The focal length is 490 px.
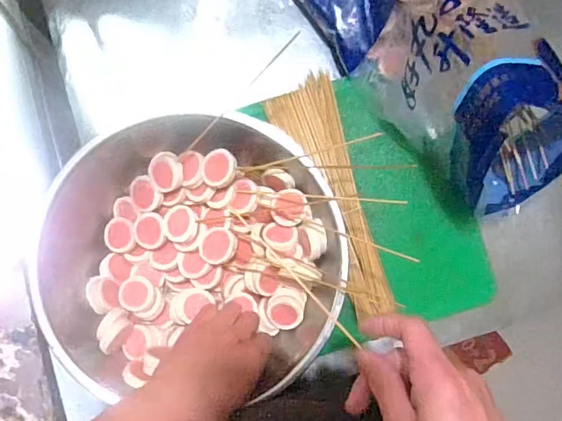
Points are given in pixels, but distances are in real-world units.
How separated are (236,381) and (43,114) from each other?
0.392 m

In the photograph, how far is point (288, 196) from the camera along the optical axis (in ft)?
1.730

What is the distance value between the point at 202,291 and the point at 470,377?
0.300m

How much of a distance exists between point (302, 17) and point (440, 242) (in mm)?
337

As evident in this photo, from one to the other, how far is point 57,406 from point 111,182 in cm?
24.6

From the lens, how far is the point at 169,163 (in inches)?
20.45

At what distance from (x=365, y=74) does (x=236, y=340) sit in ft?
1.171

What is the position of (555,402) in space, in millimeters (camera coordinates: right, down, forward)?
(765, 535, 1337)

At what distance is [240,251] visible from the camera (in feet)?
1.838

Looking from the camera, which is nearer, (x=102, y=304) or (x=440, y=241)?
(x=102, y=304)

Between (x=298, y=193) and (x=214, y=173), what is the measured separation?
9.2 centimetres

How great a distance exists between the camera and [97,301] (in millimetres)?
521

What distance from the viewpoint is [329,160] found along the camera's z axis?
23.17 inches

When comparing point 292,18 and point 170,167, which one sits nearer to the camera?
point 170,167

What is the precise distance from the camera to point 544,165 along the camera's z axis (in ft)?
1.788

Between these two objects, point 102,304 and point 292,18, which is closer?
point 102,304

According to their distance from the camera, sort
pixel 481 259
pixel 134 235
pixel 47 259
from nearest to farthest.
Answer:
pixel 47 259 < pixel 134 235 < pixel 481 259

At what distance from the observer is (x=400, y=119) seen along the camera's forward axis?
598mm

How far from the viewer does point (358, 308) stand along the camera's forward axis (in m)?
0.581

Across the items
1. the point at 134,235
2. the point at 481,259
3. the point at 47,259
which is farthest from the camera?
the point at 481,259

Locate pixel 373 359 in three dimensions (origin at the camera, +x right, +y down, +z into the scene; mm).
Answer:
(69, 110, 357)

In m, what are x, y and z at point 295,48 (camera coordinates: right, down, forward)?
(0.019, -0.210, 0.631)

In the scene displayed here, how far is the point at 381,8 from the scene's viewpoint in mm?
555
